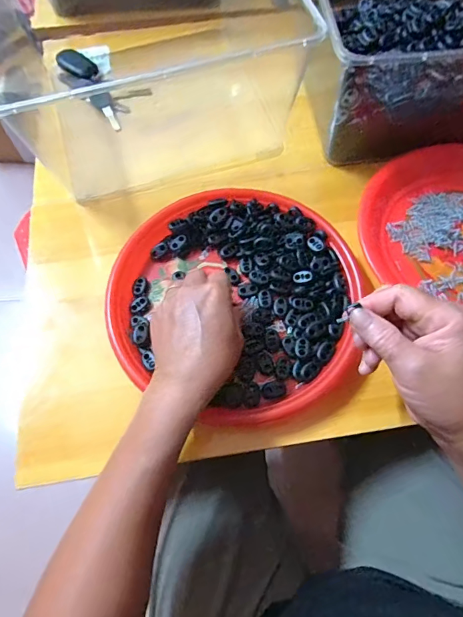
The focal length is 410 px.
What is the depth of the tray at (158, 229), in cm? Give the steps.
Edges: (106, 293), (368, 293)
True size ≈ 25.4 cm
Size in the image = 368 − 106 = 262 px
Distance = focal length × true size ÷ size in the image = 410 × 25.4 ÷ 262 = 39.7 cm
